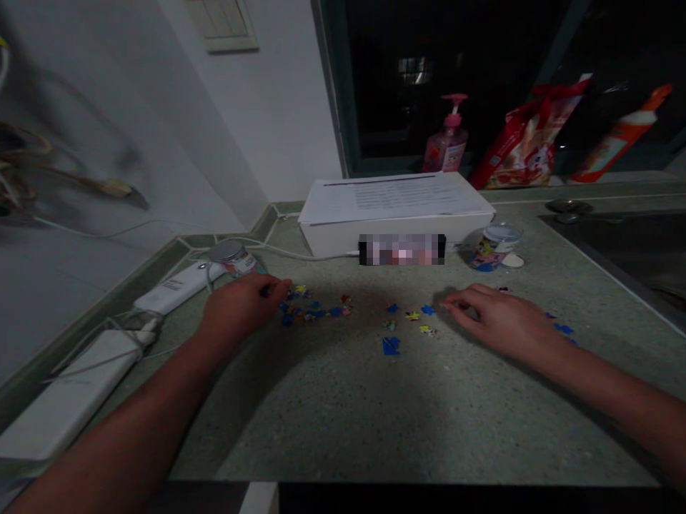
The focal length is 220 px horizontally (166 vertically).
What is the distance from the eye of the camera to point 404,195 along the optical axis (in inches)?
16.88

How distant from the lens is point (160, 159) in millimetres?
385

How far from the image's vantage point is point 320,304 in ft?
1.287

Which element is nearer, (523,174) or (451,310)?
(451,310)

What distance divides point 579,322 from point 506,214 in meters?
0.361

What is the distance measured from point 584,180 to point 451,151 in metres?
0.380

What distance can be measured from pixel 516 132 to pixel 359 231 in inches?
18.24

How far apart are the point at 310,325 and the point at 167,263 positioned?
395 mm

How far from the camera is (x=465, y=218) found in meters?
0.407

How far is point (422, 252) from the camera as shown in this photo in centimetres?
42.2

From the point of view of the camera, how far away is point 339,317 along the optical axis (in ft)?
1.204

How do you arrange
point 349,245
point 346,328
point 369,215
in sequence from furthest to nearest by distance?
point 349,245
point 369,215
point 346,328

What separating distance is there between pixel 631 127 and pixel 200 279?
3.199 ft

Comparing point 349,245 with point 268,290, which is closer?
point 268,290

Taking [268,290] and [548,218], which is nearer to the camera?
[268,290]

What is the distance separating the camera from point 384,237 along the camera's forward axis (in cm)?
42.5

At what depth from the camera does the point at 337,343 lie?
33.3 centimetres

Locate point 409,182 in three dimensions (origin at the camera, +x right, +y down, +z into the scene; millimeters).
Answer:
(148, -215, 472)

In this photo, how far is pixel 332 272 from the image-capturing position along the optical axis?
452mm

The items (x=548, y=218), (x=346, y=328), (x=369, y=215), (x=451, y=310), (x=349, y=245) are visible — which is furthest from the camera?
(x=548, y=218)

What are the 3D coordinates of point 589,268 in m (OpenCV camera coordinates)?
(0.458, 0.027, 0.368)

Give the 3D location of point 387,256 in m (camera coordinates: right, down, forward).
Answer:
(0.090, -0.002, 0.430)

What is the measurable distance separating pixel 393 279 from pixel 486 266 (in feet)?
0.566
